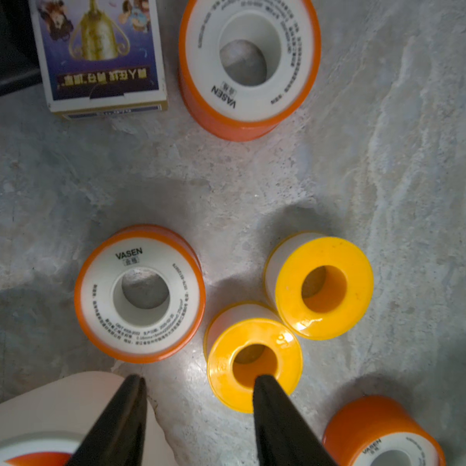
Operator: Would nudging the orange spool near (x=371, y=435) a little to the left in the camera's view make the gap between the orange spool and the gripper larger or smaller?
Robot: smaller
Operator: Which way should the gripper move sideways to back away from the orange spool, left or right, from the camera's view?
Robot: left
